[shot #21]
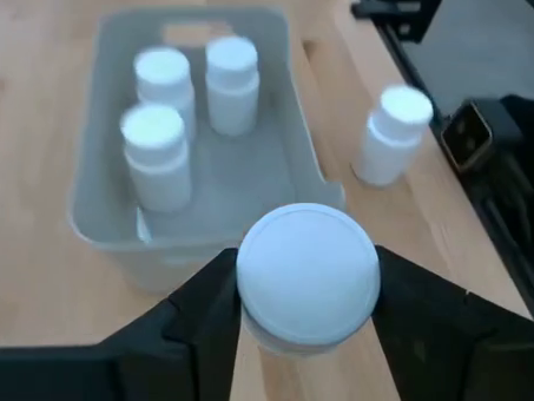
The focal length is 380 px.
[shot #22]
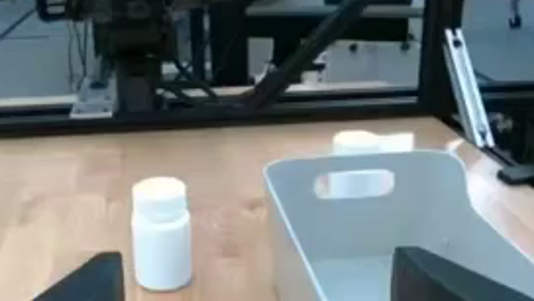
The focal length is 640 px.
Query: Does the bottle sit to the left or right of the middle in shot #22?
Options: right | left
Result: left
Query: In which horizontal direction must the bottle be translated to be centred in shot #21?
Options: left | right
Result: left
